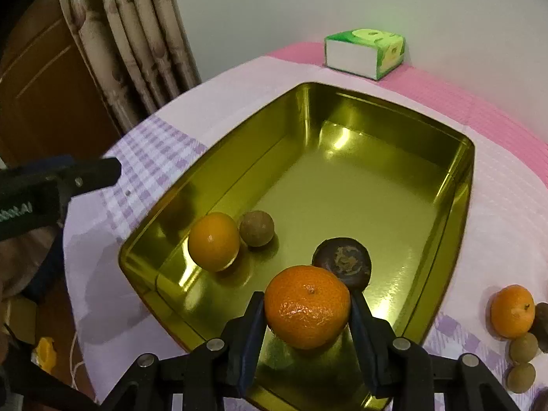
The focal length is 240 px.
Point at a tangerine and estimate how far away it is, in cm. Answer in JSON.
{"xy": [307, 302], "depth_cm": 10.1}
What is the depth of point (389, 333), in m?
0.08
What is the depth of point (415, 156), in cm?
20.7
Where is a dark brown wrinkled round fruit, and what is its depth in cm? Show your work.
Position in the image: (342, 256)
Edge pixels: (321, 244), (370, 275)
Size in pixels = sqrt((370 - 321)^2 + (275 - 244)^2) = 58 px
True size ≈ 3.5 cm
Depth = focal length * true size / size in pixels = 240 * 3.5 / 58 = 14.5 cm
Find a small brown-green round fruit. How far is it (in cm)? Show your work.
Position in the image: (257, 224)
Edge pixels: (256, 210), (256, 246)
Size in pixels = 246 - 210 = 36 px
True size ≈ 2.5 cm
Depth = focal length * true size / size in pixels = 240 * 2.5 / 36 = 16.7 cm
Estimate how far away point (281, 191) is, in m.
0.20
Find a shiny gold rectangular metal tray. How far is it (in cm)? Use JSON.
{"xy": [331, 161], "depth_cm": 20.9}
